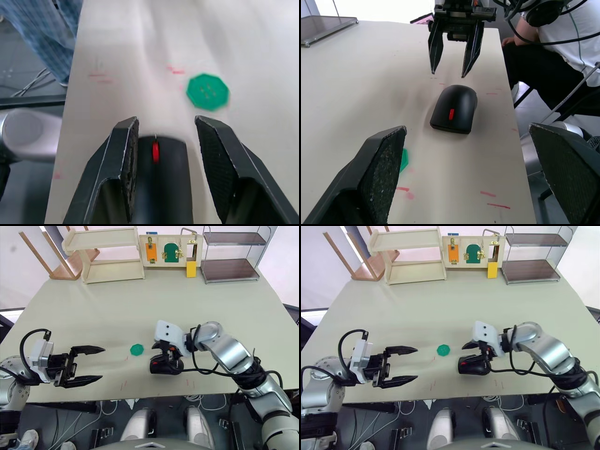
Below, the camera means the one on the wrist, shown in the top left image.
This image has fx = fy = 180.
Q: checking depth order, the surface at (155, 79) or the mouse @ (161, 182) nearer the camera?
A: The mouse @ (161, 182)
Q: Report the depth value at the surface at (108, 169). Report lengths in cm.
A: Roughly 6.0 centimeters
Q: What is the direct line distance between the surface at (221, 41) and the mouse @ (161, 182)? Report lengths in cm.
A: Roughly 20.9 centimeters
